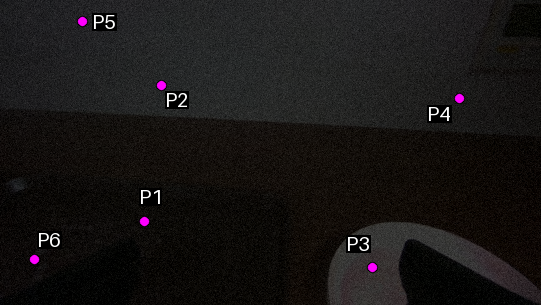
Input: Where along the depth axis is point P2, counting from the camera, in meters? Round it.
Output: That's 0.62 m.
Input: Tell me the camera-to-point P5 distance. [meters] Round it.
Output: It's 0.57 m away.
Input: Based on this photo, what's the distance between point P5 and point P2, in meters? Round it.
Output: Best guess: 0.20 m.
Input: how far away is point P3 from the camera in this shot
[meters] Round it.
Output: That's 0.28 m.
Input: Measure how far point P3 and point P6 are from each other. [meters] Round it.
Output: Roughly 0.36 m.
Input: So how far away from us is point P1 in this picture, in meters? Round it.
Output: It's about 0.34 m away.
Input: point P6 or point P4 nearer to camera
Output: point P6
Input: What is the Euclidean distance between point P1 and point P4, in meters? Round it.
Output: Around 0.63 m.
